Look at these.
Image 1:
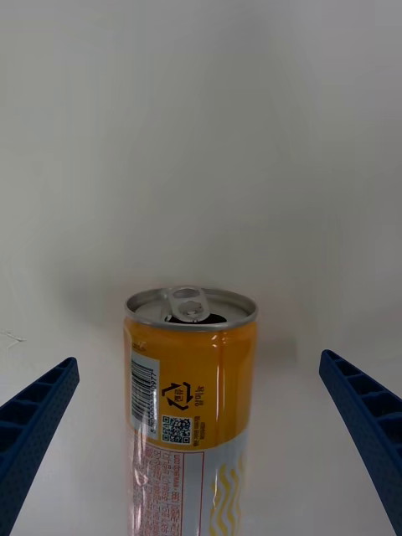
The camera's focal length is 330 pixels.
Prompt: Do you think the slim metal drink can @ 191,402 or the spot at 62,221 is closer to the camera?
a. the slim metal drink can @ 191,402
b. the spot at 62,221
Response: a.

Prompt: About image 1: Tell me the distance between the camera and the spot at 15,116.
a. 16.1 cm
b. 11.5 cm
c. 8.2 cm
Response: a.

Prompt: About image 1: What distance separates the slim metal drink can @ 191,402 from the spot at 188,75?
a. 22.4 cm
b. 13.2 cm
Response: b.

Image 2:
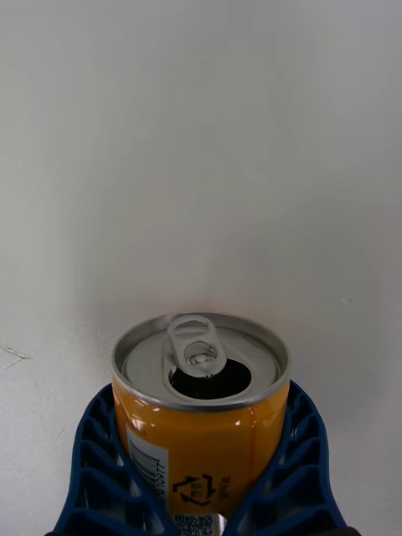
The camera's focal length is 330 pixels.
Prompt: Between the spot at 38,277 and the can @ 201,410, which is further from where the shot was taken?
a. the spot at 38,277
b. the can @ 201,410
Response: a.

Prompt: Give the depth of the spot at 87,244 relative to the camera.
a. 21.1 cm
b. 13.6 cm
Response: b.

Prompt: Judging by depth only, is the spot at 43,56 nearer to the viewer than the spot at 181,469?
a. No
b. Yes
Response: a.

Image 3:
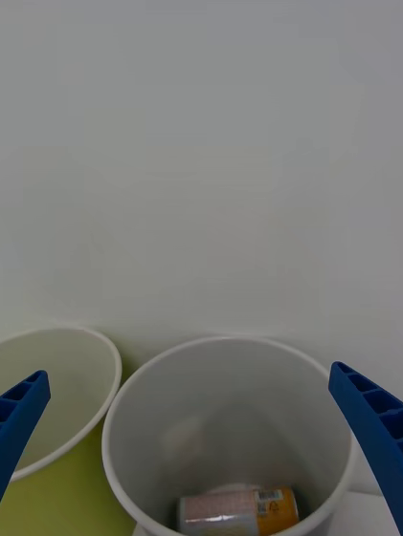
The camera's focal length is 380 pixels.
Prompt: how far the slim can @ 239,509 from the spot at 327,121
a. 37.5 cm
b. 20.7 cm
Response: a.

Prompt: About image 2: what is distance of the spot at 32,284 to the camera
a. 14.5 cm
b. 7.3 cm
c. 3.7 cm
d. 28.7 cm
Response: a.

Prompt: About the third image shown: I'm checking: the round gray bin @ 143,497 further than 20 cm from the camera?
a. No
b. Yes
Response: b.

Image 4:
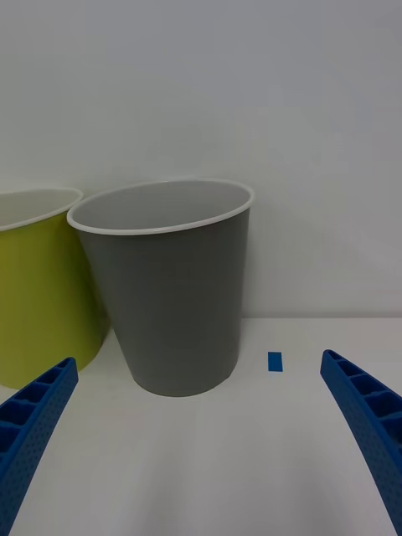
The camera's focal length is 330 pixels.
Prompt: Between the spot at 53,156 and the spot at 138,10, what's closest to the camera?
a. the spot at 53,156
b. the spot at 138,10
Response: b.

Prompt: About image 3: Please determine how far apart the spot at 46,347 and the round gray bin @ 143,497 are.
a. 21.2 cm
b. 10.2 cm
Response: a.

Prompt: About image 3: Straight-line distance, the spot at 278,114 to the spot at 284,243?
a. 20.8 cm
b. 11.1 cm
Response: b.

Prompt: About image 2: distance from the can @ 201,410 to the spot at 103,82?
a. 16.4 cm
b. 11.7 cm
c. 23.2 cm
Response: b.

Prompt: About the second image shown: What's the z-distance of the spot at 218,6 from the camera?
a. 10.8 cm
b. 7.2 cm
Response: a.

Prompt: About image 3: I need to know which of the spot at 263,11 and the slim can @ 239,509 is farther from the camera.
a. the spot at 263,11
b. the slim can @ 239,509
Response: b.

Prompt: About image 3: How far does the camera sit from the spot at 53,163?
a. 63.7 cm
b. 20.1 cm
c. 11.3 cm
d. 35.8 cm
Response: d.

